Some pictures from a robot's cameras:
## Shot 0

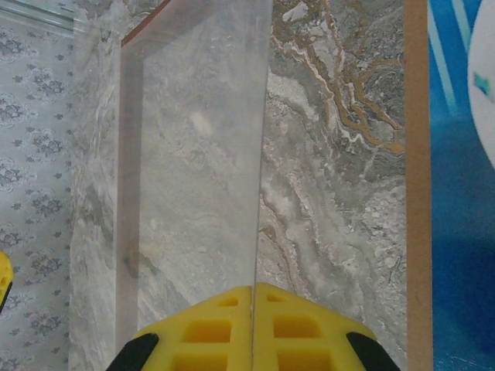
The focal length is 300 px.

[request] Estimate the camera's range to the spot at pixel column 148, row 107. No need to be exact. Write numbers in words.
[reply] Twenty-nine centimetres
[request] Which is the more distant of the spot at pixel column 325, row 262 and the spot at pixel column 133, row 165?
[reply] The spot at pixel column 133, row 165
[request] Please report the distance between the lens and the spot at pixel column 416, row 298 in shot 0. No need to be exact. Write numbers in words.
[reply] Eleven centimetres
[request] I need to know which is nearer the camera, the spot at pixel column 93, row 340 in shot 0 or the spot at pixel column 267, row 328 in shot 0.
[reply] The spot at pixel column 267, row 328 in shot 0
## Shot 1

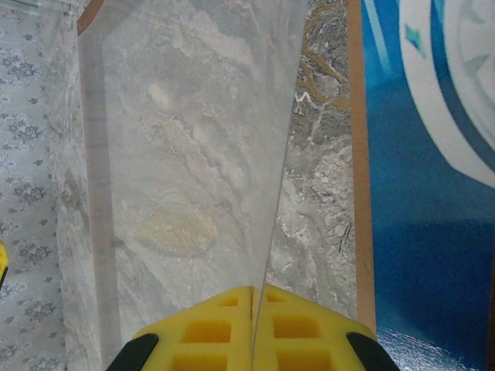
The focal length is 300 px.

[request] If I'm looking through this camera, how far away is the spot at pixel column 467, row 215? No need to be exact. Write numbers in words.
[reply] Eight centimetres
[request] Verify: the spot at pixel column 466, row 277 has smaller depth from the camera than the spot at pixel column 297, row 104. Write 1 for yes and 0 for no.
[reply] 1
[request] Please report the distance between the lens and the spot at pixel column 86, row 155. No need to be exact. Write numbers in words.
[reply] Thirty-three centimetres
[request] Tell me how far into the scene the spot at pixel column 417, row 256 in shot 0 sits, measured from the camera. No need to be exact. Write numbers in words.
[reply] Eleven centimetres
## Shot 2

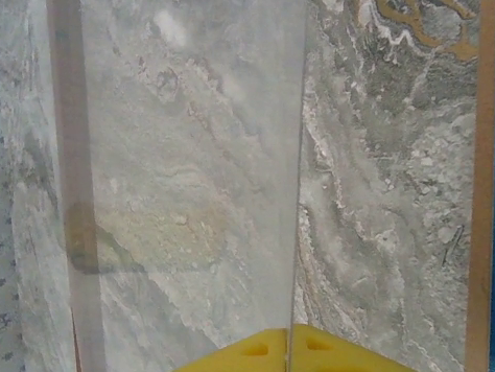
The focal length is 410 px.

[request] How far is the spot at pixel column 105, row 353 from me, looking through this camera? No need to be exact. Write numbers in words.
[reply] Thirty-one centimetres
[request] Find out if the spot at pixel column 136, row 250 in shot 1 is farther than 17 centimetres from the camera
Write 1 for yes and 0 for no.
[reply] 1
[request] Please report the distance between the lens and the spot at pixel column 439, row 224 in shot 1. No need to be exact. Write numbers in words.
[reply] Eight centimetres
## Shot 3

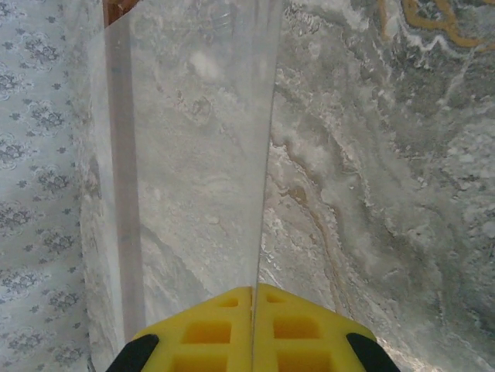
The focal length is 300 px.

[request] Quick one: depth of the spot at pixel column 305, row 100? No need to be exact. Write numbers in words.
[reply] Twelve centimetres
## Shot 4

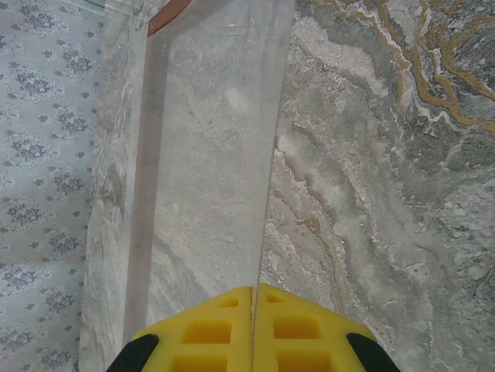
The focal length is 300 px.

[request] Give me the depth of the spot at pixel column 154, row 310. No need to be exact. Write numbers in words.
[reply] Twenty-nine centimetres
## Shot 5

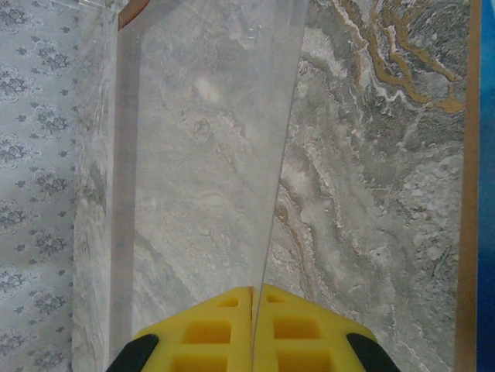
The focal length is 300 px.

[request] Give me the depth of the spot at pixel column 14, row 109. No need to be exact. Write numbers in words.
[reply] Fifty-two centimetres
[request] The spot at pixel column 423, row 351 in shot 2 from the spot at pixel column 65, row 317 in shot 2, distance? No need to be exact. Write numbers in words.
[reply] Thirty-seven centimetres
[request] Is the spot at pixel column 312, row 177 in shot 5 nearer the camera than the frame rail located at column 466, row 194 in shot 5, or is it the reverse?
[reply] The frame rail located at column 466, row 194 in shot 5
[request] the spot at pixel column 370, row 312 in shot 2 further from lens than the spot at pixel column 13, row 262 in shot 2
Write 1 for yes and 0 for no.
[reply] 0
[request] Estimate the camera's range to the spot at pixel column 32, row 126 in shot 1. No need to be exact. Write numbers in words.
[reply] Fifty-six centimetres
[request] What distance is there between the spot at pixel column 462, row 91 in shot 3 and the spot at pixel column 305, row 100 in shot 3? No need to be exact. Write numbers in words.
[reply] Five centimetres
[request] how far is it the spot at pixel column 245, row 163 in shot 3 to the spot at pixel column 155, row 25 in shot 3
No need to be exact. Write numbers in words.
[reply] Fourteen centimetres
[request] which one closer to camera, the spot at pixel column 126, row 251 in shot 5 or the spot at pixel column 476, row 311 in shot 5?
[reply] The spot at pixel column 476, row 311 in shot 5
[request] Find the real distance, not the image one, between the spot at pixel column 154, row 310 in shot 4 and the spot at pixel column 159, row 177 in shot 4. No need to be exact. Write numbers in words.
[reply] Thirteen centimetres
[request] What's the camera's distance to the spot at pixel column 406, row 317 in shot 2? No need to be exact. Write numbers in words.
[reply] Eleven centimetres
